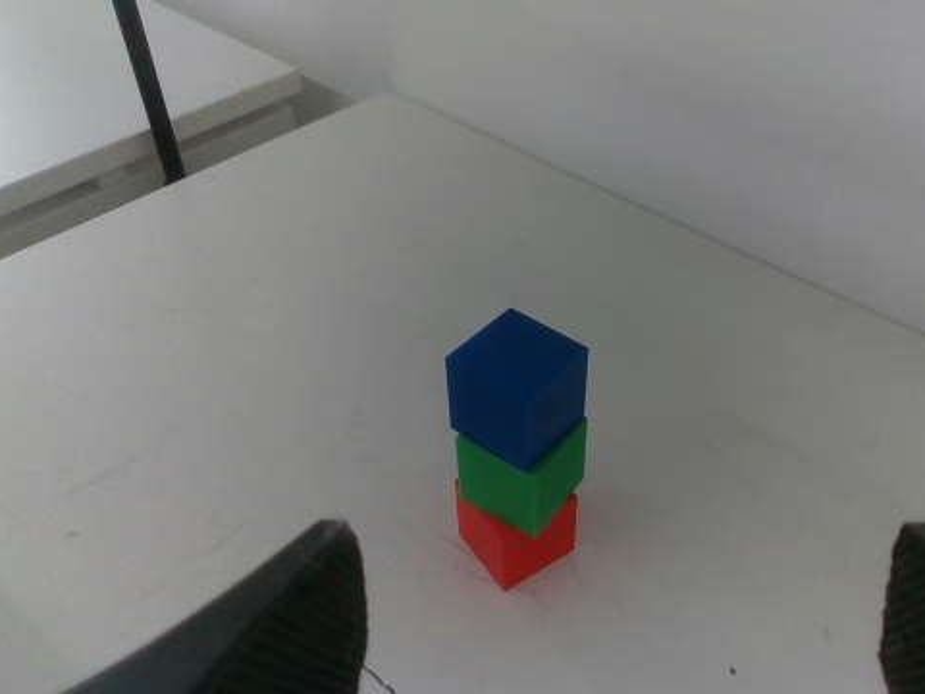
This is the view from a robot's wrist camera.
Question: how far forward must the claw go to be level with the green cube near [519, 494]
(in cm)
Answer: 29.1 centimeters

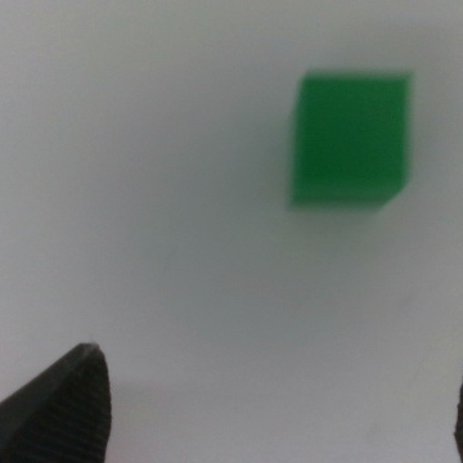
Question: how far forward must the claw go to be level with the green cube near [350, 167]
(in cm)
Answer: 13.7 centimeters

